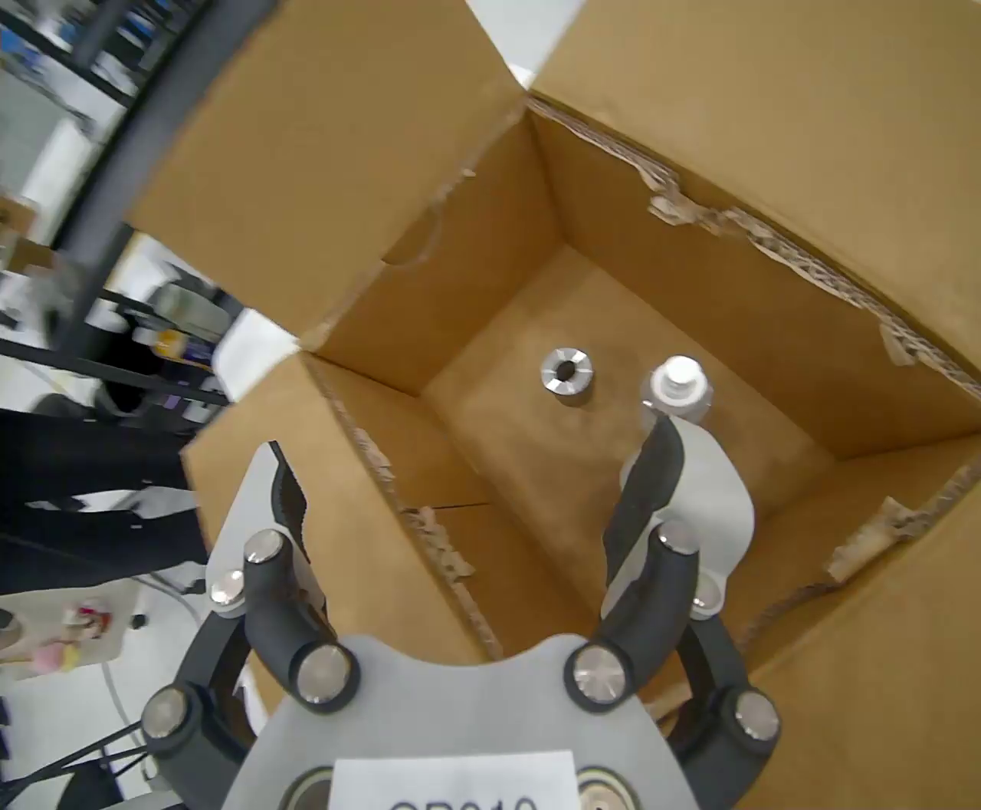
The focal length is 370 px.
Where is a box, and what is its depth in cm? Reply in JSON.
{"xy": [723, 186], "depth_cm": 16.6}
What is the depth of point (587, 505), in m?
0.319
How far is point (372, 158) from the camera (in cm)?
22.6
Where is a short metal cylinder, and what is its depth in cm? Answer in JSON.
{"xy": [567, 370], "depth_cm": 30.4}
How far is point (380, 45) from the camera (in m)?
0.193
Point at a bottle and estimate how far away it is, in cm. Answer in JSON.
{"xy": [679, 389], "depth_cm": 19.3}
